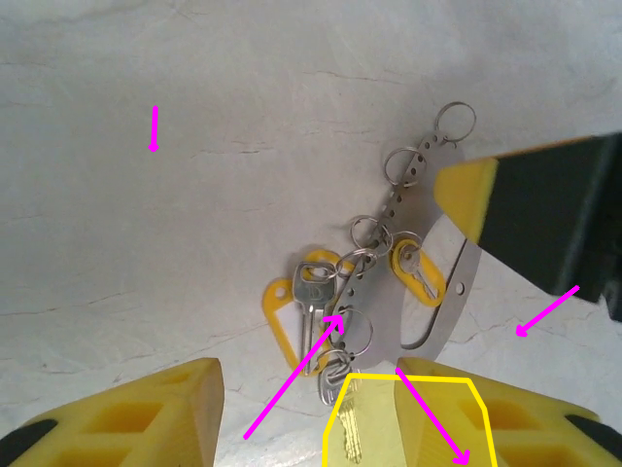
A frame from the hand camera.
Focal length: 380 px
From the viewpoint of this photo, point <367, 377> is 20.0 cm away.
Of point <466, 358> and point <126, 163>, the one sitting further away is point <466, 358>.
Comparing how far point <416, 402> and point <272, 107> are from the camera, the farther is point <272, 107>.
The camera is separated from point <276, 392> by 17.6 cm.
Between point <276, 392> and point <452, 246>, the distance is 13.7 cm.
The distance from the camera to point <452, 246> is 23.6 cm.
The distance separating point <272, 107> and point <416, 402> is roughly 15.1 cm.
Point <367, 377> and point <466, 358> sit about 7.5 cm from each other.
